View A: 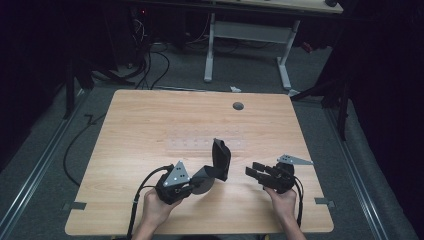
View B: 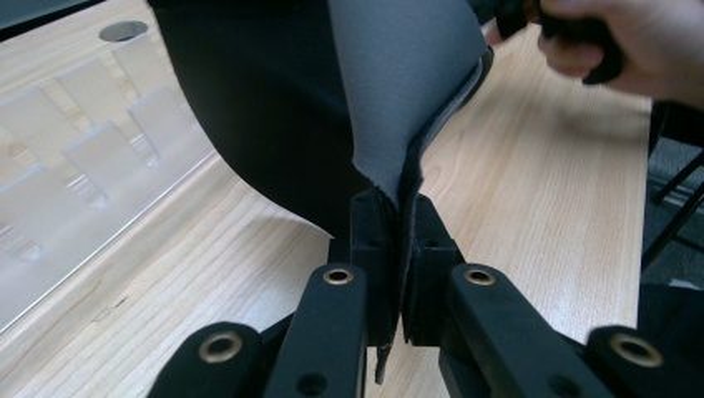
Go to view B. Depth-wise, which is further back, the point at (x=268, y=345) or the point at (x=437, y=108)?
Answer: the point at (x=437, y=108)
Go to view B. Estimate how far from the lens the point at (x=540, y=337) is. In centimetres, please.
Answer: approx. 5.7 cm
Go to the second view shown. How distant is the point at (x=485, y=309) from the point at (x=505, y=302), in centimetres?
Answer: approx. 0.5 cm
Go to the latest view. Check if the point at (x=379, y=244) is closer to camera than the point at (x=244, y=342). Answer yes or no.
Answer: no
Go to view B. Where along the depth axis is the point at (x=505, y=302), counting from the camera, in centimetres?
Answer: approx. 6.5 cm
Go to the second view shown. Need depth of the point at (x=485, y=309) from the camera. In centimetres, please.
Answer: approx. 6.4 cm
